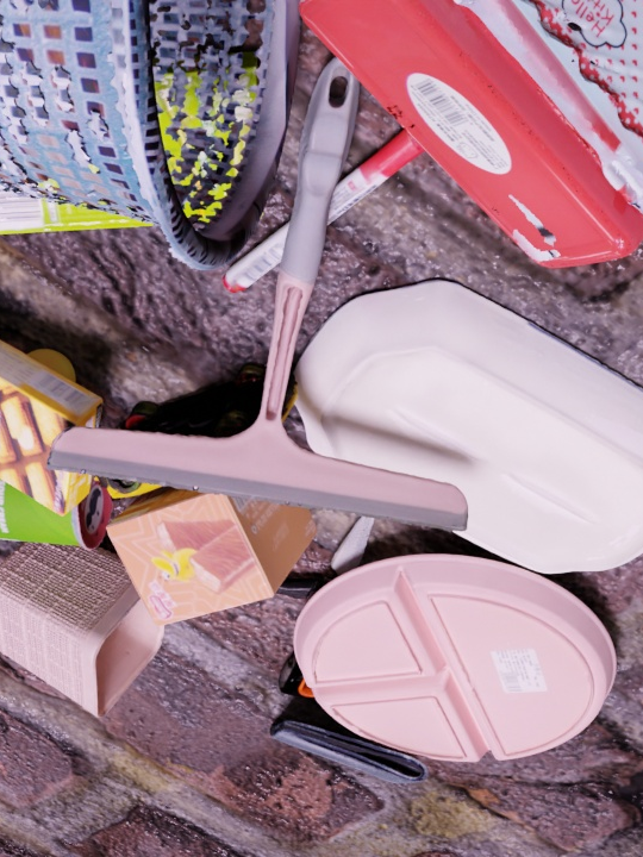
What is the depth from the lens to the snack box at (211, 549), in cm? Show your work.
Edges: (122, 565), (313, 517)
Physical size across the line of sight ≈ 13.0 cm
Apparent size = √((313 − 122)² + (565 − 517)²) = 197 px
Focal length ≈ 1090 px
Depth = focal length × physical size / apparent size = 1090 × 13.0 / 197 = 71.9 cm
